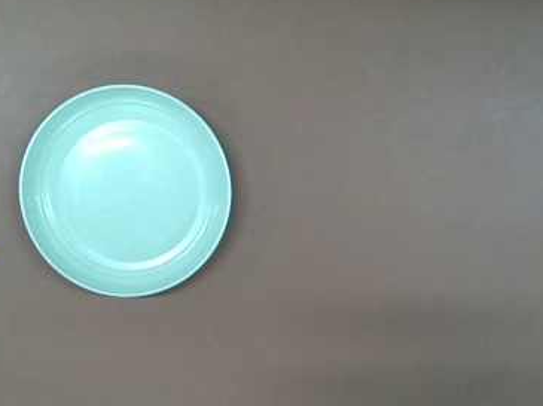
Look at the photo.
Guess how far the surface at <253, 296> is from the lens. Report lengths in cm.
Approx. 57.4 centimetres.
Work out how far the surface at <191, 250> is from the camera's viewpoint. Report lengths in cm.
Approx. 55.4 centimetres.
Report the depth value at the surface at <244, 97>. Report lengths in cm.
Approx. 56.5 centimetres.
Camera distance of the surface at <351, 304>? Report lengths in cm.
Approx. 58.5 centimetres.
